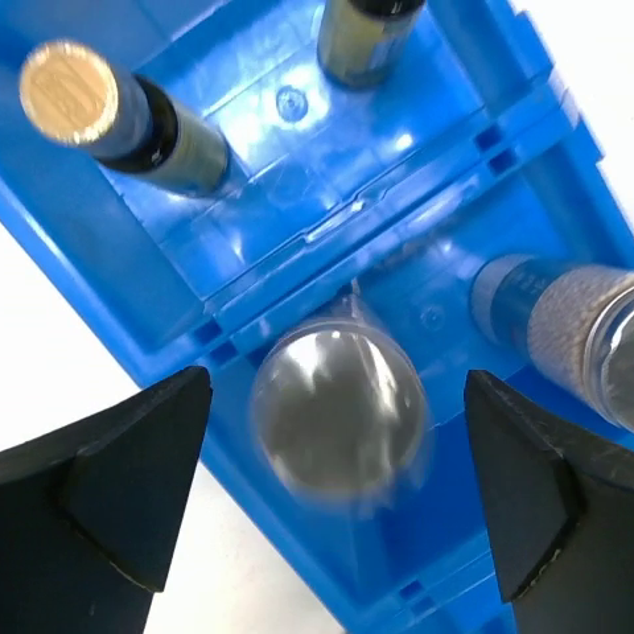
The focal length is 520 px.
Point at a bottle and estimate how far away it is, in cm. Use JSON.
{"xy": [86, 105], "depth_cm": 14.7}
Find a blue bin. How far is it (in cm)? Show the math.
Position in the image: (391, 188)
Edge pixels: (130, 373), (576, 109)
Apparent span = sqrt((576 - 130)^2 + (373 - 109)^2) = 518 px
Real span: about 20.8 cm
Distance from the camera = focal length * real span / apparent span = 520 * 20.8 / 518 = 20.9 cm
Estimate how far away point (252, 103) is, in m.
0.292
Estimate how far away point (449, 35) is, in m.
0.286
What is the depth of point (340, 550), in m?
0.266
